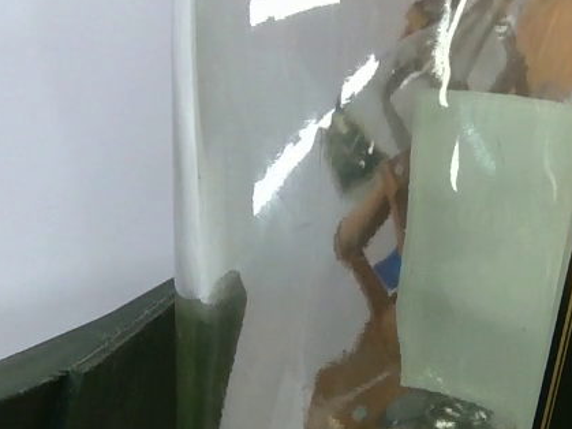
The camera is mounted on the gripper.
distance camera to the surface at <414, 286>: 9.4 centimetres.
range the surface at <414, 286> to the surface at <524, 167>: 2.6 centimetres.
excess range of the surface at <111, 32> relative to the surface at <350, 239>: 55.0 centimetres.
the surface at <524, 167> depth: 9.0 centimetres.
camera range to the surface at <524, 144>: 9.0 centimetres.
